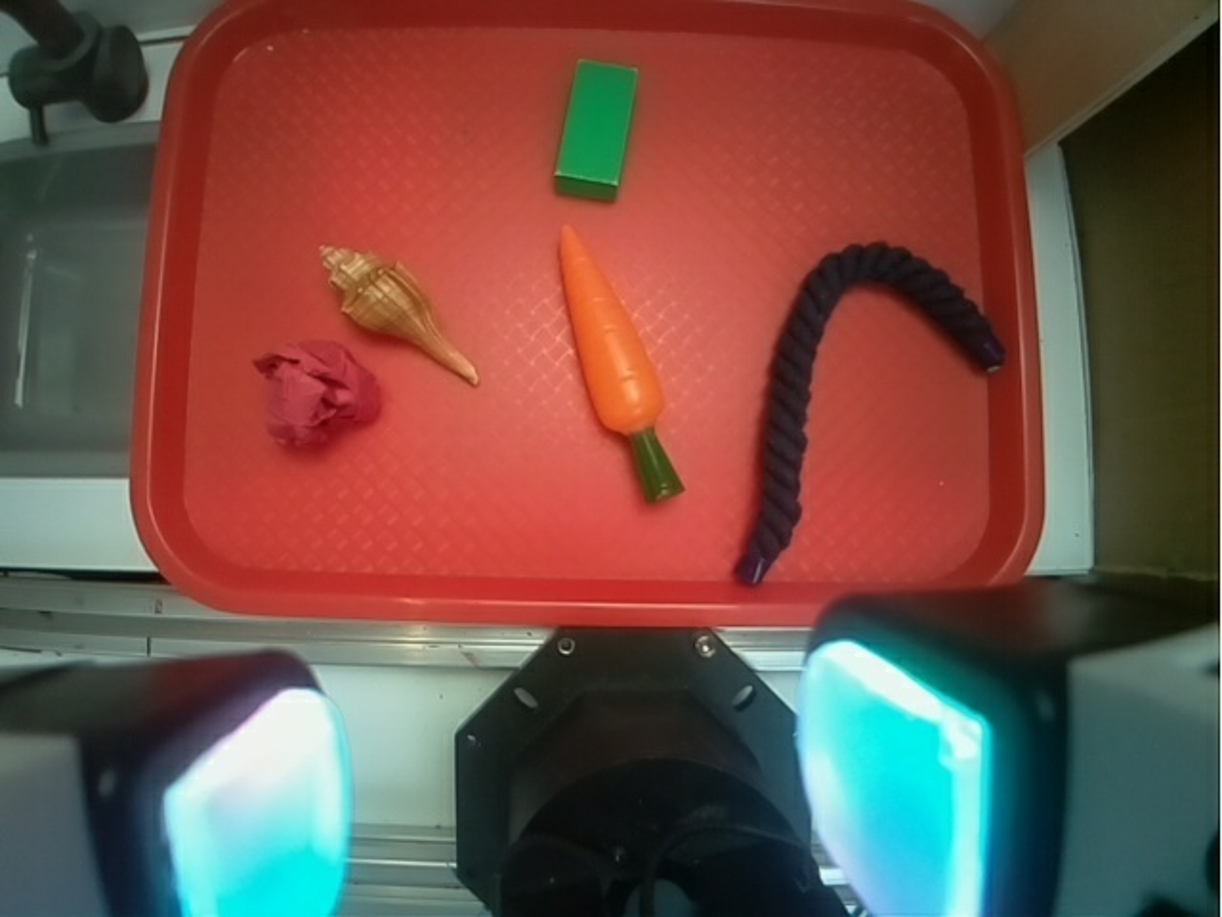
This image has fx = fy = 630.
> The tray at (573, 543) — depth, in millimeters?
I'd say 286 millimeters.
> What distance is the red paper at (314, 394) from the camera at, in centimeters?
24.9 centimeters from the camera.
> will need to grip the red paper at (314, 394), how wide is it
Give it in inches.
1.8 inches or so.
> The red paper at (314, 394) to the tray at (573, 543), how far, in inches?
That's roughly 5.0 inches.
